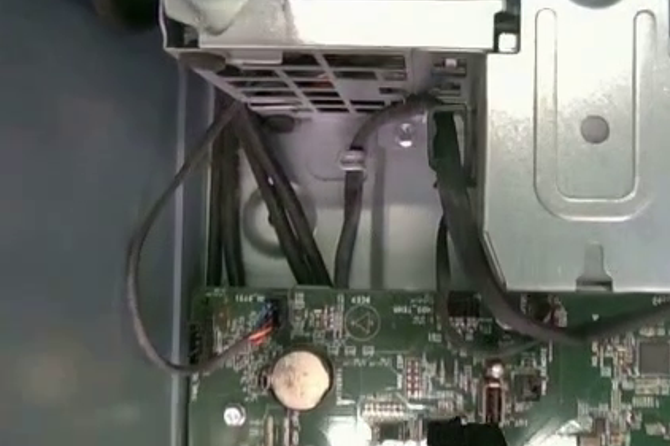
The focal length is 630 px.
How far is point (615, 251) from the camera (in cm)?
13.9
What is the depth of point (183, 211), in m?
0.218
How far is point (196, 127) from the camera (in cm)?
21.6
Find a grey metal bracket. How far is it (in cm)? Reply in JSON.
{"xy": [596, 105], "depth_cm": 14.0}
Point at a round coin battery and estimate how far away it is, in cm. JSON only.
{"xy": [302, 376], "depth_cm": 21.4}
